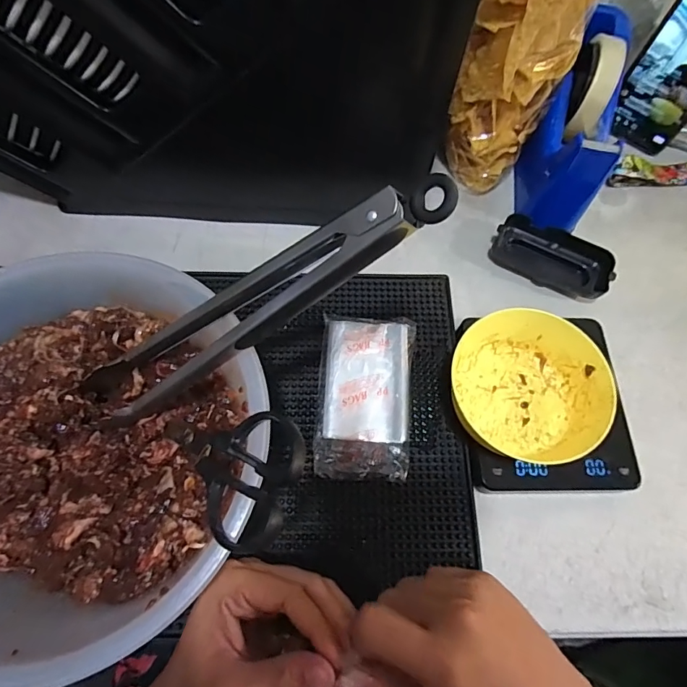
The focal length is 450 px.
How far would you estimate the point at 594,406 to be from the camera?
13.29 inches

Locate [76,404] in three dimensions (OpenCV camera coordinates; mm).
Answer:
(-197, 45, 329)

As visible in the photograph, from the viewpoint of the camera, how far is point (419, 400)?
384mm

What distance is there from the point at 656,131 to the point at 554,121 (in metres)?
0.148

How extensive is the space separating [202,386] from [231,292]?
0.354 ft

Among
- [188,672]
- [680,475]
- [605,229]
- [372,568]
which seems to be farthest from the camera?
[605,229]

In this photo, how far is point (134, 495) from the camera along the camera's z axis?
1.016 ft

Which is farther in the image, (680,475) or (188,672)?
(680,475)

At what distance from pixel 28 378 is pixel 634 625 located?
1.542ft

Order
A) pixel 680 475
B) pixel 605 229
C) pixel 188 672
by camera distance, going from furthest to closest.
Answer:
1. pixel 605 229
2. pixel 680 475
3. pixel 188 672

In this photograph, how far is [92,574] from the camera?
28.3 centimetres

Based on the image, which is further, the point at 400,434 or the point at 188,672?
the point at 400,434

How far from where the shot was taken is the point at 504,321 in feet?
1.188

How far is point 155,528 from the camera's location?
0.294 meters

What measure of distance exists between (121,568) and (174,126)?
1.029 ft

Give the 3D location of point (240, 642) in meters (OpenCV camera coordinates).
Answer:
(-0.058, 0.167, 0.249)

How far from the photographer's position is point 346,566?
331 millimetres

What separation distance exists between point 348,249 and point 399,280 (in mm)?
222

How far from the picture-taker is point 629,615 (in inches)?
12.93

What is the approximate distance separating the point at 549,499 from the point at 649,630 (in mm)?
107

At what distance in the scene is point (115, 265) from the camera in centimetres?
31.5

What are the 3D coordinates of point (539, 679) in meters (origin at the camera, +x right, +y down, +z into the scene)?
(0.096, 0.164, 0.218)
